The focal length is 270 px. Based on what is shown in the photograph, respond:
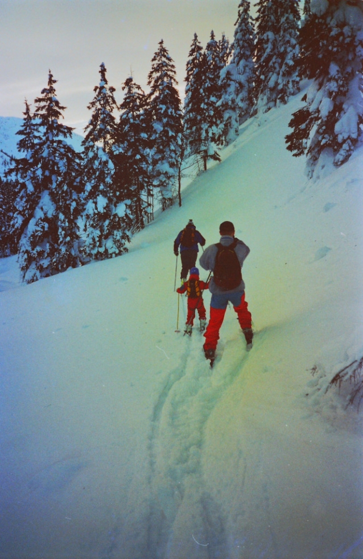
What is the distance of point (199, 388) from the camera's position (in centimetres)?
439

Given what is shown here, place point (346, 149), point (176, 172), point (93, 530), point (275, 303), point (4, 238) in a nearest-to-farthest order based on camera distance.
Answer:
point (93, 530), point (275, 303), point (346, 149), point (4, 238), point (176, 172)

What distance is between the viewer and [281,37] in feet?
87.6

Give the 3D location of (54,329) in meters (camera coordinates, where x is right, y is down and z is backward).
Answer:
(-3.71, 1.47, -7.75)

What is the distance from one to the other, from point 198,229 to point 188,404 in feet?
47.6

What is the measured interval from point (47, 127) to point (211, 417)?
17.9 meters

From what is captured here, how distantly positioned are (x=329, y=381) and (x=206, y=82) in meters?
29.7

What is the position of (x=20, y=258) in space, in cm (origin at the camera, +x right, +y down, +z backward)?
(-1025, -136, -1692)

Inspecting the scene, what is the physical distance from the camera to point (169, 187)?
91.9 ft

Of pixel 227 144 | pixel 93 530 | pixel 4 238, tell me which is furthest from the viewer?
pixel 227 144

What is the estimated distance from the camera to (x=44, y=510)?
9.62 ft

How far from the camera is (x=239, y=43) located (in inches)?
1300

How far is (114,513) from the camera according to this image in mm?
2803

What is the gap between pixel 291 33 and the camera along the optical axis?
26.2m

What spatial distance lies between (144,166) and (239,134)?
1328 centimetres

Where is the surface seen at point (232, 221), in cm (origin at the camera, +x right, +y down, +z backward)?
(296, -336, -1527)

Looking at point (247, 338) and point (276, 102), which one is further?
point (276, 102)

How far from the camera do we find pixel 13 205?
16.9 metres

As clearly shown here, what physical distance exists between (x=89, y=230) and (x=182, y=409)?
51.2 feet

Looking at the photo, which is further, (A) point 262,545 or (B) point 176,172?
(B) point 176,172

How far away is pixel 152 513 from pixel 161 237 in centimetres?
1838

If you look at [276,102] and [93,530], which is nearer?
[93,530]

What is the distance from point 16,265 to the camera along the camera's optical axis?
33.5m
